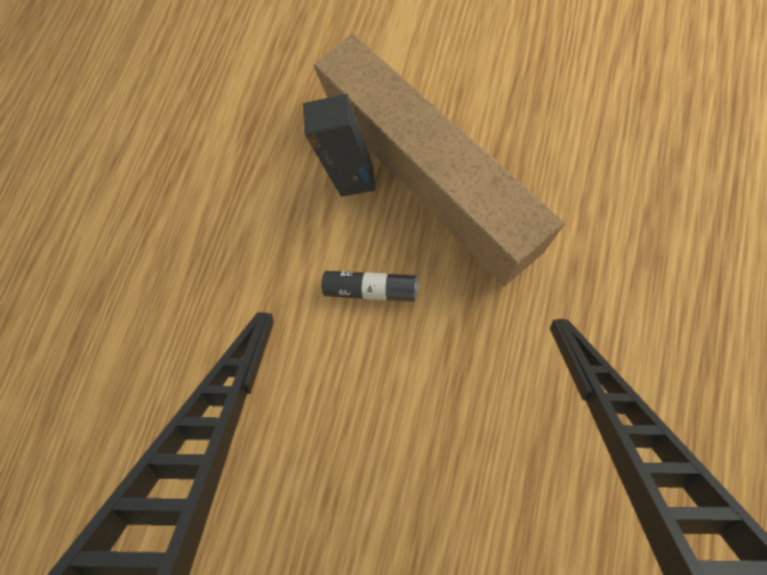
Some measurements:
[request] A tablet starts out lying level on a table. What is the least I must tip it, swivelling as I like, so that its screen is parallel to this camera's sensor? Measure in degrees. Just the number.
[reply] 17
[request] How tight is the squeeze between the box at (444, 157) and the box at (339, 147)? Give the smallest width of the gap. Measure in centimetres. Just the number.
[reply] 0.5
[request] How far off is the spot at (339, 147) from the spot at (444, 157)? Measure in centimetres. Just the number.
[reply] 5.0
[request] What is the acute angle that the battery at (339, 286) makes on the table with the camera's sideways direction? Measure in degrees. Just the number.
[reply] 6
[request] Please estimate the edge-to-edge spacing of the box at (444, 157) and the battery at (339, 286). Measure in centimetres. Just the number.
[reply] 3.1
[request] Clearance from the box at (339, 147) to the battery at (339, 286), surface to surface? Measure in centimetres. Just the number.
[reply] 4.8
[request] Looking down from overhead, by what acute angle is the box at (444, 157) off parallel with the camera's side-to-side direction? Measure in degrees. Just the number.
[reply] 51
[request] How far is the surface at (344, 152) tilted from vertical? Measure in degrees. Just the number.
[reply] 0
